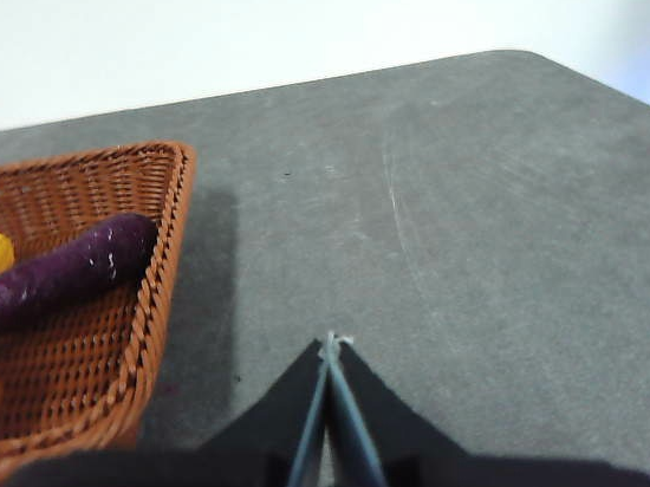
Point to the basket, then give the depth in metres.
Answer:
[59,320], 0.323 metres

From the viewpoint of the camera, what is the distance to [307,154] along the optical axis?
524mm

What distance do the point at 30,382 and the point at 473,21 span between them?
679mm

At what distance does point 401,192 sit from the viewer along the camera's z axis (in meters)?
0.440

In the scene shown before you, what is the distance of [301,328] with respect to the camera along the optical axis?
0.314m

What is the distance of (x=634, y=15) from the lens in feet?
2.413

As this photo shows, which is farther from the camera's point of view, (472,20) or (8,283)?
(472,20)

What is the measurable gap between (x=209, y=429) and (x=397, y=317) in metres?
0.122

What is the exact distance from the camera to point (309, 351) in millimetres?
117

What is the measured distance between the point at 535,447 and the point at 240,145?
415 mm

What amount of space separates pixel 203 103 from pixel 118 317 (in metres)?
0.430

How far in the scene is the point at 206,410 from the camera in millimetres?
270

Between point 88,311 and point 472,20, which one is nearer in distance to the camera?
point 88,311

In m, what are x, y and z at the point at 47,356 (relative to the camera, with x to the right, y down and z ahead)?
(-0.153, 0.063, 0.299)

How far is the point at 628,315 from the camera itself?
0.971 feet

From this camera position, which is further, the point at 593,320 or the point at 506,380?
the point at 593,320

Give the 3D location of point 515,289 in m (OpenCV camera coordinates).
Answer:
(0.117, 0.028, 0.324)

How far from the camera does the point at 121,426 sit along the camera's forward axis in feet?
0.643
